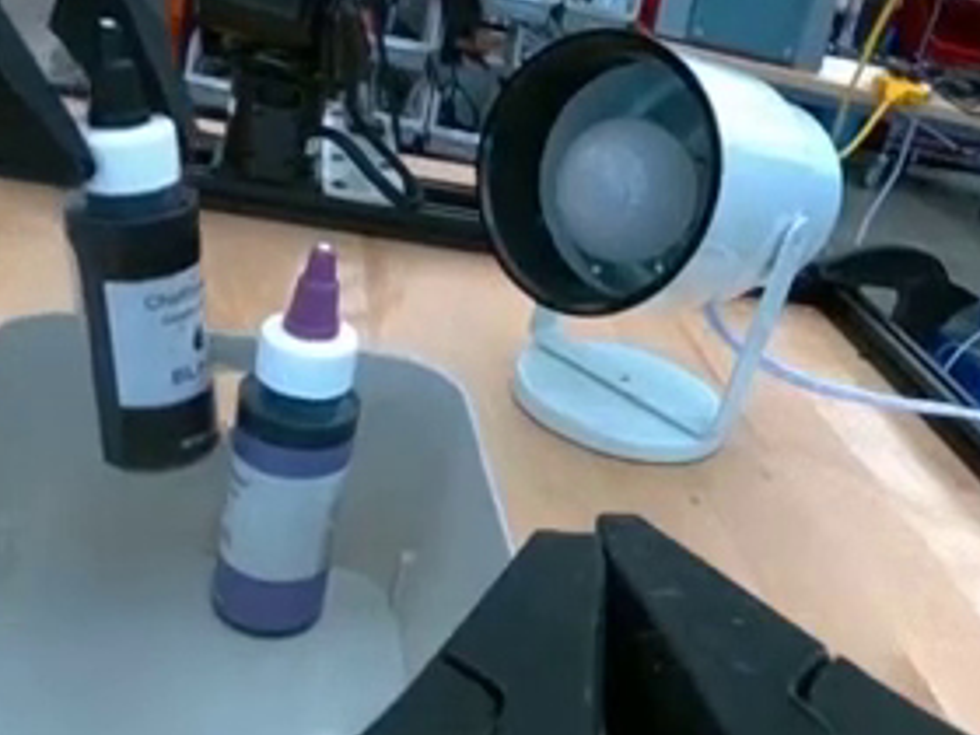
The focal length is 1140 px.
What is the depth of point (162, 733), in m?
0.301
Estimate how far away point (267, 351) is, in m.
0.306
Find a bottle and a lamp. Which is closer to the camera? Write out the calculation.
Bottle: pixel (295, 393), depth ≈ 30.7 cm
Lamp: pixel (663, 187), depth ≈ 45.1 cm
Comparison: 30.7 < 45.1
Closer to the camera: bottle
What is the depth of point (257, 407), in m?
0.308
